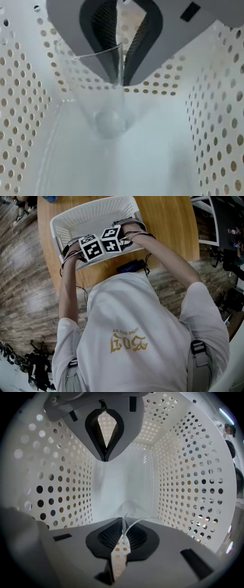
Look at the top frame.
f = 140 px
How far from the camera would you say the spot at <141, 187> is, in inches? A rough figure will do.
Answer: 7 in.
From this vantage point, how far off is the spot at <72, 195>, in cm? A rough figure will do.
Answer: 18 cm.
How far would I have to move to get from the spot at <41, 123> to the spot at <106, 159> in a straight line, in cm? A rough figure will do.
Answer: 13 cm.
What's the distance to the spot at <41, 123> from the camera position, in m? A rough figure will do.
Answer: 0.24 m.
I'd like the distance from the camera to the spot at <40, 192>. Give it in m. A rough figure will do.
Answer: 0.18 m.
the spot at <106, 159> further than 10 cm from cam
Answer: Yes.
